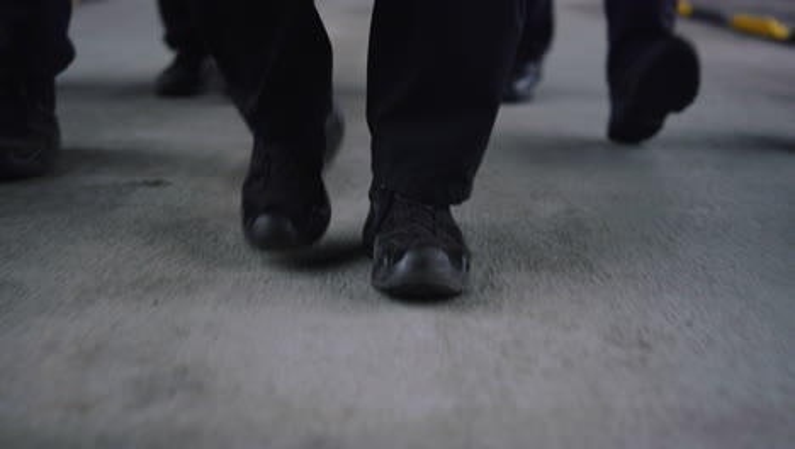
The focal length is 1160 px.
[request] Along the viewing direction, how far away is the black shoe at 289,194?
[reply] 4.5 feet
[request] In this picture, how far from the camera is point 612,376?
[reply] 3.8 feet
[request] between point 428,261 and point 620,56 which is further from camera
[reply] Point 620,56
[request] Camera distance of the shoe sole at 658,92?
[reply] 6.1 feet
